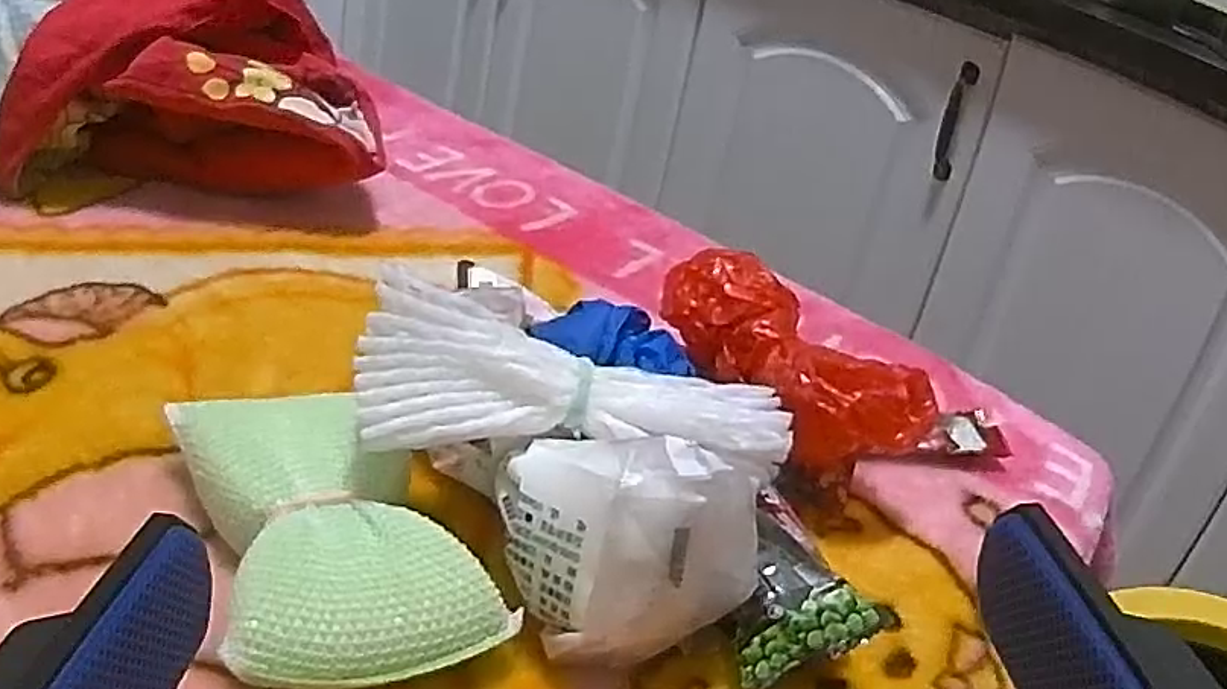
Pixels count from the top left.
The horizontal direction the red cloth at 186,99 must move in the image to reach the white plastic bag at 630,555 is right.
To reach the pea snack packet at 797,616, the red cloth at 186,99 would have to move horizontally in the image, toward the right.
the depth move for the pea snack packet at 797,616 to reach the red cloth at 186,99, relative to the camera, is farther
Judged by distance to the camera, the red cloth at 186,99 versus the white plastic bag at 630,555 is farther.
In the image, the blue bag at 615,335 is, relative to the red cloth at 186,99, on the right.
The vertical direction in the picture that takes the pea snack packet at 797,616 to the red cloth at 186,99 is up.
